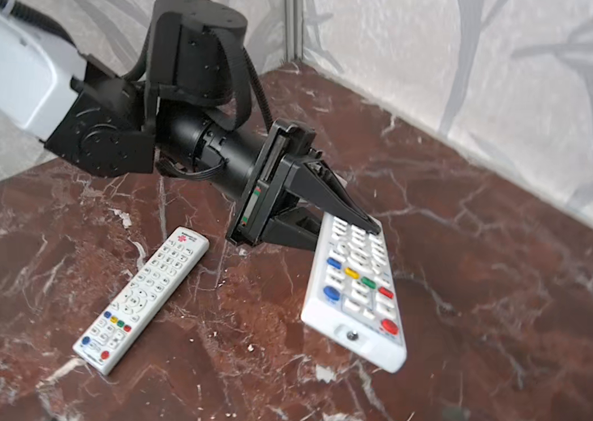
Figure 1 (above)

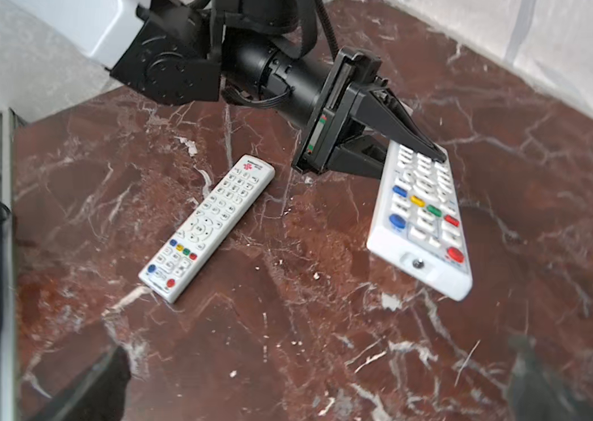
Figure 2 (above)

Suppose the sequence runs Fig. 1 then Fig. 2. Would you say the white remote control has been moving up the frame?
Yes
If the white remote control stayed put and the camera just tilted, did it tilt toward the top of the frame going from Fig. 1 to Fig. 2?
No
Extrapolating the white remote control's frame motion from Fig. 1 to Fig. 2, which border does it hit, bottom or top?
Top
